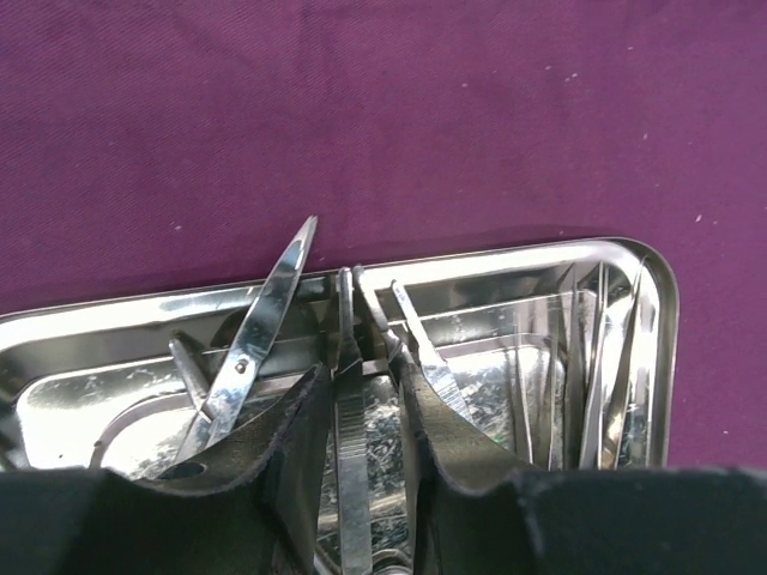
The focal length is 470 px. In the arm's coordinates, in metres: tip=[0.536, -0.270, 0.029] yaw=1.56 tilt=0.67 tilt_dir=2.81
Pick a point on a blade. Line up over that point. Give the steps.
Blade: pixel (254, 340)
Spot straight below the gripper: (364, 367)
Gap right in the image ≈ -0.033 m
Gap up in the image ≈ 0.012 m
Image right, in the arm's axes = (cos(yaw), sin(yaw)) = (cos(1.56), sin(1.56)) = (0.011, 1.000)
Image up, in the arm's axes = (-sin(yaw), cos(yaw)) = (-1.000, 0.011)
Move = gap right * image right + gap up * image up = -0.033 * (0.011, 1.000) + 0.012 * (-1.000, 0.011) = (-0.012, -0.033) m
New position = tip + move = (0.536, -0.270) + (-0.012, -0.033) = (0.524, -0.303) m
Distance to move = sqrt((-0.012)^2 + (-0.033)^2) = 0.035 m
Lined up before moving (within 0.02 m)? 0.035 >= 0.02, so no
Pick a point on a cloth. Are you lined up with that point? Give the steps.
Cloth: pixel (176, 132)
Spot straight below the gripper: (364, 367)
Gap right in the image ≈ -0.052 m
Gap up in the image ≈ 0.070 m
Image right, in the arm's axes = (cos(yaw), sin(yaw)) = (cos(1.56), sin(1.56)) = (0.011, 1.000)
Image up, in the arm's axes = (-sin(yaw), cos(yaw)) = (-1.000, 0.011)
Move = gap right * image right + gap up * image up = -0.052 * (0.011, 1.000) + 0.070 * (-1.000, 0.011) = (-0.071, -0.051) m
New position = tip + move = (0.536, -0.270) + (-0.071, -0.051) = (0.465, -0.321) m
Distance to move = sqrt((-0.071)^2 + (-0.051)^2) = 0.087 m
Lined up (within 0.02 m)? 0.087 >= 0.02, so no
